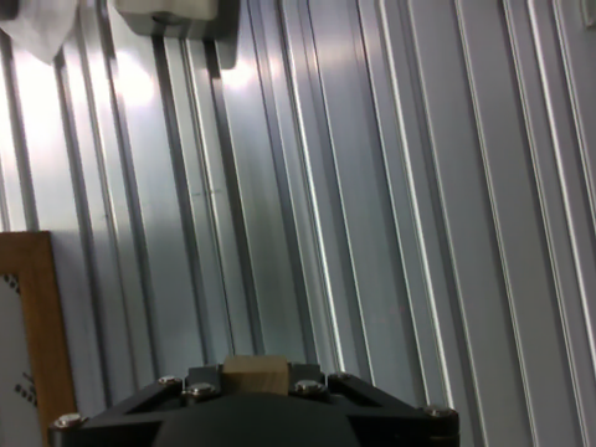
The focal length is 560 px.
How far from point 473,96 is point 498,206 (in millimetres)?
91

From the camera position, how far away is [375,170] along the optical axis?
0.454 m

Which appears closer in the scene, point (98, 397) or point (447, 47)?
point (98, 397)

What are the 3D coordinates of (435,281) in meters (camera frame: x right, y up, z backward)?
(0.109, -0.046, -0.454)

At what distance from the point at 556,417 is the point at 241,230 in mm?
288

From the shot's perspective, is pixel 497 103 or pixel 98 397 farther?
pixel 497 103

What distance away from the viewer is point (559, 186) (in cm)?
46.3

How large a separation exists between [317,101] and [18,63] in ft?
0.792

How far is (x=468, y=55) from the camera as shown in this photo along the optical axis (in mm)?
461

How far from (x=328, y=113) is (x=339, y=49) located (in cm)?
5.3

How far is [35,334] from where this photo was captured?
40.9cm

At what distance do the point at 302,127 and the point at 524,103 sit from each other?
179 millimetres

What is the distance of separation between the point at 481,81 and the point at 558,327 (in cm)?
20.4

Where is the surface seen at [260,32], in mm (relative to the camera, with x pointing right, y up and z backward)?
(-31, 154, -451)

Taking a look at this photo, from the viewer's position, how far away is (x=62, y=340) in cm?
42.8

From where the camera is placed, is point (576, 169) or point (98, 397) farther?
point (576, 169)

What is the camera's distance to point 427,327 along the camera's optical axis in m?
0.452

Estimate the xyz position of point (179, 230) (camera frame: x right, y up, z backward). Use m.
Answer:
(-0.095, -0.005, -0.442)

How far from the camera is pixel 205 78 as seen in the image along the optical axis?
1.467 ft

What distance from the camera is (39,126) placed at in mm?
437

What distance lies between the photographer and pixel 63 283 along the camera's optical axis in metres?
0.434
